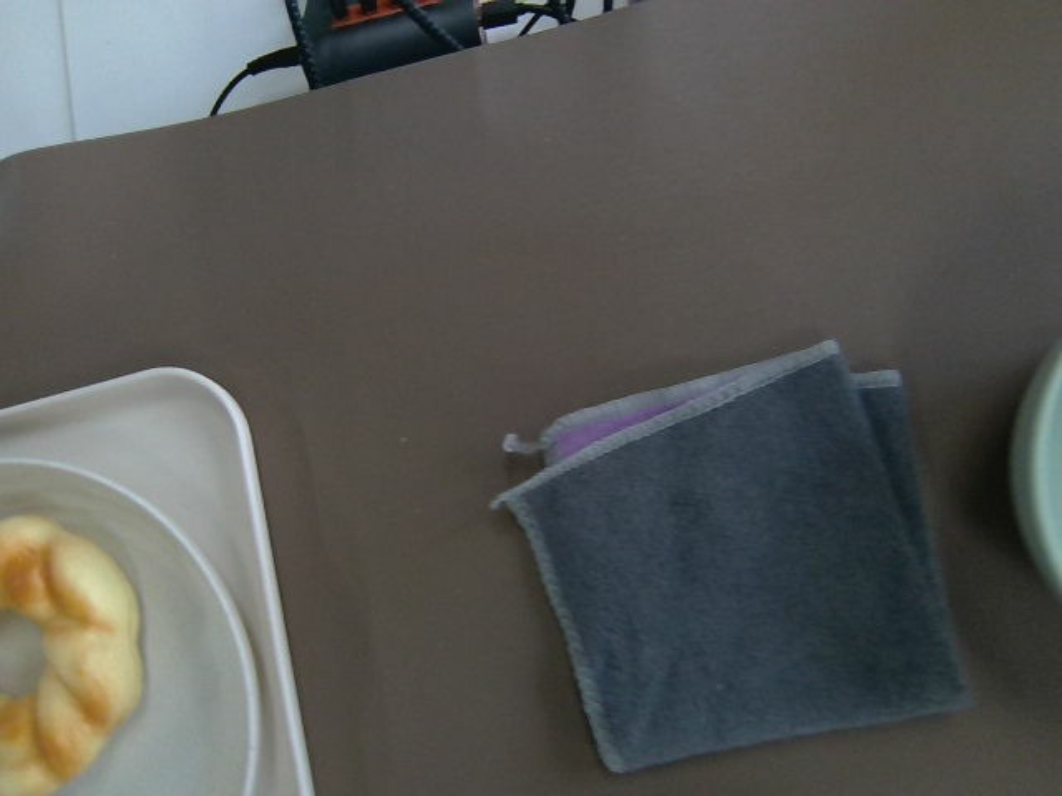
- Someone facing the camera is told to glance toward the grey cloth seen at (724, 526). With 12 o'clock straight ahead, should they glance nearer 3 o'clock or 9 o'clock?
- 9 o'clock
- If this photo were printed mirror-reversed across a two-page spread, which page would the golden braided donut be on, right or left?
- Right
